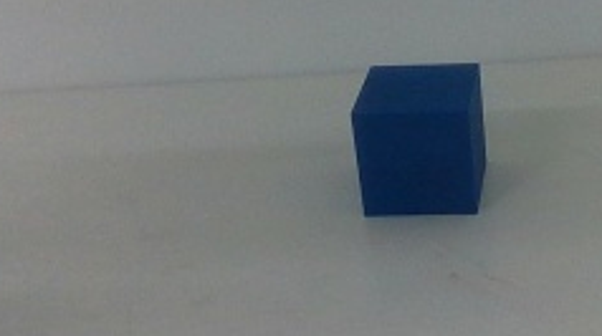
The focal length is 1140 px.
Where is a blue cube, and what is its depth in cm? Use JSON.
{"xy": [418, 140], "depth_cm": 47.5}
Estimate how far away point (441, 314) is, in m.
0.428
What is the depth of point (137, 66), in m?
0.665
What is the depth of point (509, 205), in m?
0.502
